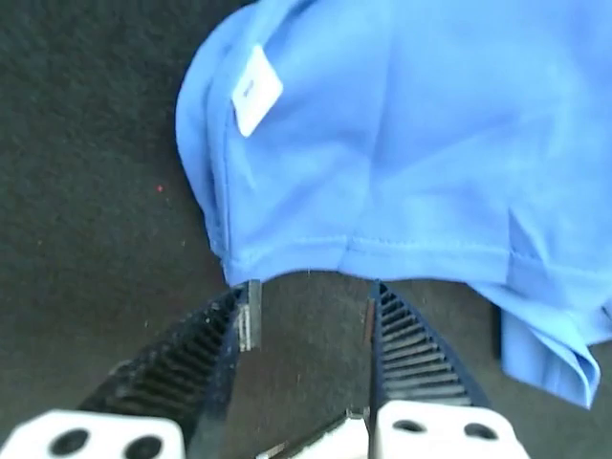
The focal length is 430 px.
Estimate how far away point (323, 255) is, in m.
0.175
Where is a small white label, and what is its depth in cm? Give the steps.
Location: (256, 88)
Opposite edges: (239, 129), (270, 64)
Apparent span = √((270 − 239)² + (129 − 64)²) = 72 px
Real span ≈ 2.2 cm
Depth = focal length × real span / apparent span = 430 × 2.2 / 72 = 13.1 cm
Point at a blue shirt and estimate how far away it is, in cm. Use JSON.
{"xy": [430, 143], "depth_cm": 16.2}
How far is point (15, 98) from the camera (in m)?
0.141
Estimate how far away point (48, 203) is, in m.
0.158
